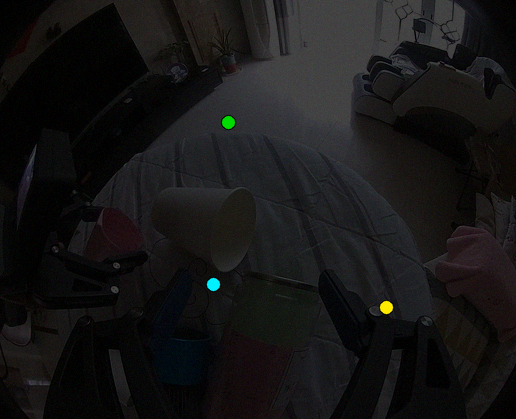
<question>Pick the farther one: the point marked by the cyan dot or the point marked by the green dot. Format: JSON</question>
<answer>{"result": "point marked by the green dot"}</answer>
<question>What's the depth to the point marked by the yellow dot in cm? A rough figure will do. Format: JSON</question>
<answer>{"result_cm": 15}</answer>
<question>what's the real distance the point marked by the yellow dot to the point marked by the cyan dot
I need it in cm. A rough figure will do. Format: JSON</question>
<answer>{"result_cm": 17}</answer>
